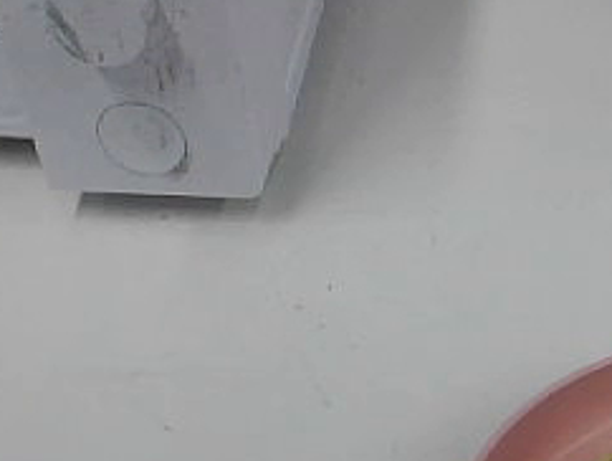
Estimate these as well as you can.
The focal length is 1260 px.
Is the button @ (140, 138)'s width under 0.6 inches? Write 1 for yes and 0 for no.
0
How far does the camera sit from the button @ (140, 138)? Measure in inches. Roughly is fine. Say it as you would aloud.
twenty inches
